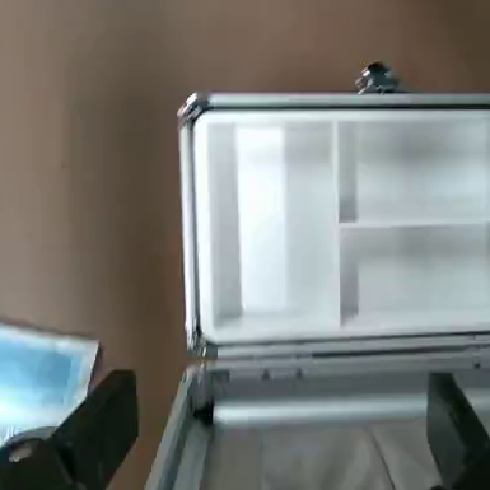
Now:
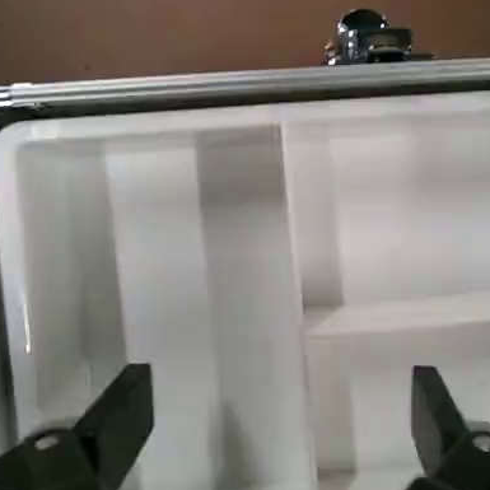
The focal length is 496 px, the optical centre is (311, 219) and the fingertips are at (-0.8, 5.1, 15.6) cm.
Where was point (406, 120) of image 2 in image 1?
[397, 122]
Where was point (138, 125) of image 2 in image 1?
[260, 116]
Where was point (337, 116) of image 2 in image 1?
[361, 119]
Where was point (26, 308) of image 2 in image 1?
[206, 215]
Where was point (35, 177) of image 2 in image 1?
[213, 141]
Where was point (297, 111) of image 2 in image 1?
[340, 115]
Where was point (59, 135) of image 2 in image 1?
[224, 120]
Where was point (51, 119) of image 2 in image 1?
[221, 111]
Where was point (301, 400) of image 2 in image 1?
[335, 266]
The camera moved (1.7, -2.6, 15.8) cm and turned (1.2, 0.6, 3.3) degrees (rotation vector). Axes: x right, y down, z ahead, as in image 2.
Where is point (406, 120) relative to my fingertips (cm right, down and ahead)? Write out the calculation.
In image 1: (397, 122)
Lens distortion: small
Without the rotation = (397, 122) rotated by (-1.2, -0.6, -3.3) degrees = (386, 128)
Shift in x = 386 − 406 = -20 px
Pixels from centre = 386 − 311 = 75 px
Depth = (focal length × move right − pixels from centre × move ahead) / shift = (496 × 1.7 − 75 × 15.8) / (-20) = (843.2 − 1185) / (-20) = -341.8 / (-20) = 17.1 cm
Right of the camera = (x − centre x) × depth / focal length = (406 − 311) × 17.1 / 496 = 3.3 cm
Down from the camera = (y − centre y) × depth / focal length = (120 − 219) × 17.1 / 496 = -3.4 cm
From the fingertips = (right, down, depth) − fingertips = (3.3, -3.4, 17.1) − (-0.8, 5.1, 15.6) = (4.1, -8.5, 1.5) cm
Would closing now pinch that exact spot? no
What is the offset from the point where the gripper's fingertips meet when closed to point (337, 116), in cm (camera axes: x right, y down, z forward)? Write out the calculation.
In image 1: (361, 119)
Lens distortion: small, but the shift is too small to rely on once the turn is undone
Depth by eye ≈ 15.3 cm
Right of the camera = (x − centre x) × depth / focal length = (337 − 311) × 15.3 / 496 = 0.8 cm
Down from the camera = (y − centre y) × depth / focal length = (116 − 219) × 15.3 / 496 = -3.2 cm
From the fingertips = (right, down, depth) − fingertips = (0.8, -3.2, 15.3) − (-0.8, 5.1, 15.6) = (1.6, -8.3, -0.3) cm
Would closing now pinch that exact spot? no
